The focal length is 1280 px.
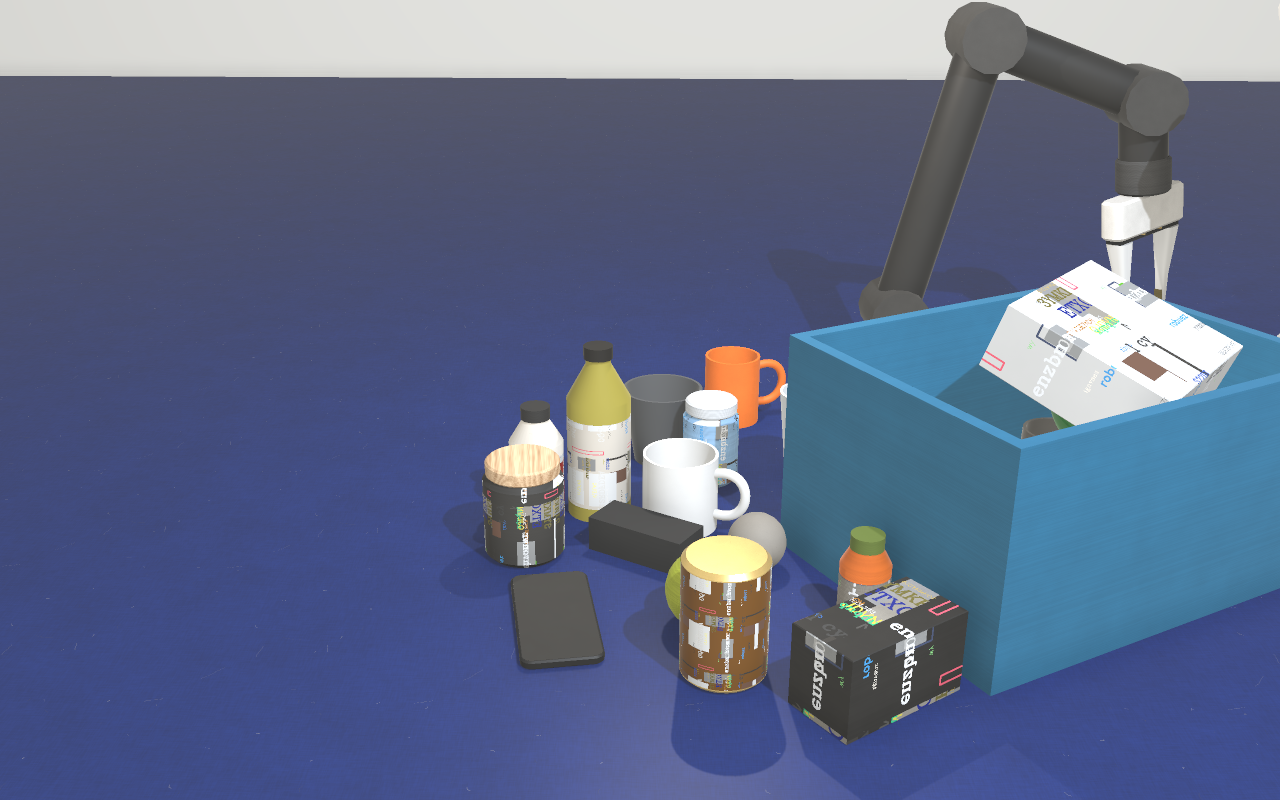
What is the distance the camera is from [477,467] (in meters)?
1.445

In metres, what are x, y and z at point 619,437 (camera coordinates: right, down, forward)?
(-0.021, 0.038, 1.292)

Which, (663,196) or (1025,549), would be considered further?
(663,196)

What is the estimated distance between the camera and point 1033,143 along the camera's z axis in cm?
330.3

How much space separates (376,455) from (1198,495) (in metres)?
0.871

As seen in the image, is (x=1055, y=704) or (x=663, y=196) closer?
(x=1055, y=704)

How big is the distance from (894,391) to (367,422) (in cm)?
73.6

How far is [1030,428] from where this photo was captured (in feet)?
4.227

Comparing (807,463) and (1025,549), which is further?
(807,463)

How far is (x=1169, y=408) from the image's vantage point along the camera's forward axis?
1.032 m

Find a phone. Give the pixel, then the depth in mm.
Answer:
(556, 620), 1128 mm

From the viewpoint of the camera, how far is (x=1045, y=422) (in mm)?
1295

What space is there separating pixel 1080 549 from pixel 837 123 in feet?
8.874

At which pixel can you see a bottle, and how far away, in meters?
(598, 434), 1.282 meters

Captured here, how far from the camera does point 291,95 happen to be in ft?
13.211

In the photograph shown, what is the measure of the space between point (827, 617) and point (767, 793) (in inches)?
5.92

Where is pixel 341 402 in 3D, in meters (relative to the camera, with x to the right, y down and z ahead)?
(-0.380, 0.003, 1.626)

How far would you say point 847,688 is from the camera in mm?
961

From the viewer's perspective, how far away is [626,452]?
1.307 metres
